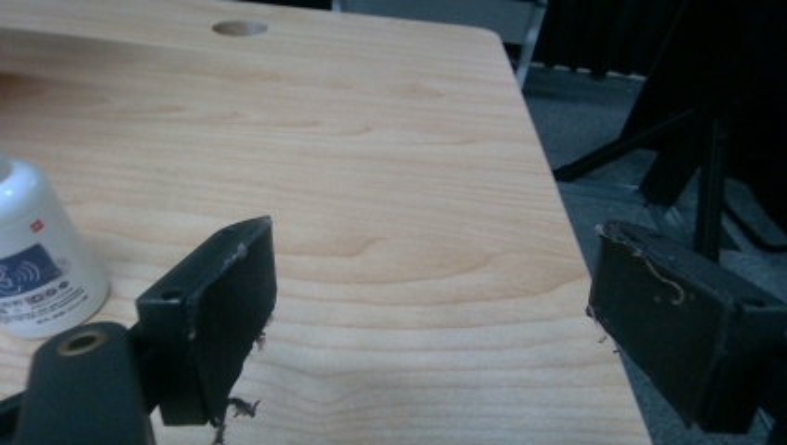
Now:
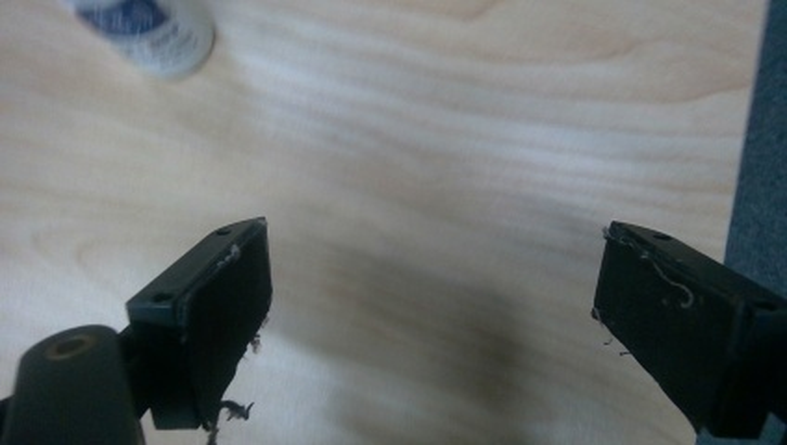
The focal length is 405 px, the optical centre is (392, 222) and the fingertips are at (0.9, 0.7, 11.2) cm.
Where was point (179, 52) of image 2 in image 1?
[63, 306]
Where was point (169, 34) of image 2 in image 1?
[56, 288]
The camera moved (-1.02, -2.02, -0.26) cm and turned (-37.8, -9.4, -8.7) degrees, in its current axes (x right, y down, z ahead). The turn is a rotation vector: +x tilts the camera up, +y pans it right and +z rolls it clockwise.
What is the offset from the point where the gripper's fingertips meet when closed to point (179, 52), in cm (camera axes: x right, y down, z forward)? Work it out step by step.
In image 1: (63, 306)
Lens distortion: small
Without the rotation = (63, 306) rotated by (37.8, 9.4, 8.7) degrees = (142, -19)
Shift in y = -19 - 52 = -71 px
Pixels from centre = -19 - 222 = -241 px
Depth = (focal length * move down - pixels from centre * move ahead) / shift = (405 * (-2.02) - (-241) * (-0.26)) / (-71) = (-818.1 - 62.66) / (-71) = -880.76 / (-71) = 12.4 cm
Right of the camera = (x - centre x) * depth / focal length = (179 - 392) * 12.4 / 405 = -6.5 cm
Down from the camera = (y - centre y) * depth / focal length = (52 - 222) * 12.4 / 405 = -5.2 cm
From the fingertips = (right, down, depth) - fingertips = (-6.5, -5.2, 12.4) - (0.9, 0.7, 11.2) = (-7.4, -5.9, 1.2) cm
Between the fingers? no
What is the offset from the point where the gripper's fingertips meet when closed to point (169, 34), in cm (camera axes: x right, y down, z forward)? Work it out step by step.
In image 1: (56, 288)
Lens distortion: small
Without the rotation = (56, 288) rotated by (37.8, 9.4, 8.7) degrees = (130, -42)
Shift in y = -42 - 34 = -76 px
Pixels from centre = -42 - 222 = -264 px
Depth = (focal length * move down - pixels from centre * move ahead) / shift = (405 * (-2.02) - (-264) * (-0.26)) / (-76) = (-818.1 - 68.64) / (-76) = -886.74 / (-76) = 11.7 cm
Right of the camera = (x - centre x) * depth / focal length = (169 - 392) * 11.7 / 405 = -6.4 cm
Down from the camera = (y - centre y) * depth / focal length = (34 - 222) * 11.7 / 405 = -5.4 cm
From the fingertips = (right, down, depth) - fingertips = (-6.4, -5.4, 11.7) - (0.9, 0.7, 11.2) = (-7.3, -6.1, 0.5) cm
Between the fingers? no
